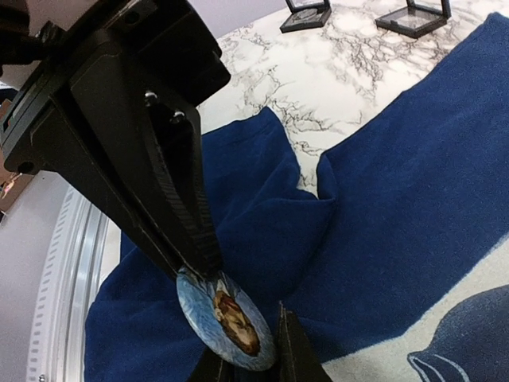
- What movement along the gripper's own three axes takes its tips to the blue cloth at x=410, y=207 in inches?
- Right 3.6 inches, then up 0.7 inches, then forward 2.3 inches
